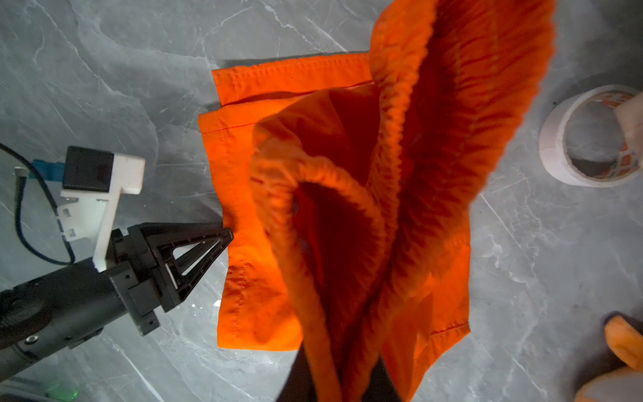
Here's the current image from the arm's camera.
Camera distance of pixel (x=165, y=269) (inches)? 7.8 inches
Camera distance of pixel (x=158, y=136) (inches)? 11.1 inches
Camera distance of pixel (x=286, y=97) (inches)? 10.2 inches
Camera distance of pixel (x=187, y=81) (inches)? 10.7 inches
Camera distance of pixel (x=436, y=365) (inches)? 11.0 inches
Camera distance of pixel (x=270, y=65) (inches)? 9.9 inches
